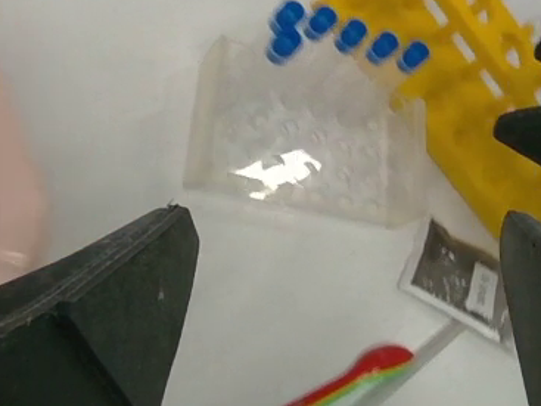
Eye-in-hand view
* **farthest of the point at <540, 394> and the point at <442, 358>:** the point at <442, 358>
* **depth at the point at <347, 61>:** 32.7 centimeters
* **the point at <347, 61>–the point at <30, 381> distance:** 26.8 centimeters
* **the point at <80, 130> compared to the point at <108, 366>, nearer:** the point at <108, 366>
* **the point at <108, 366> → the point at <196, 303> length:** 22.4 centimeters
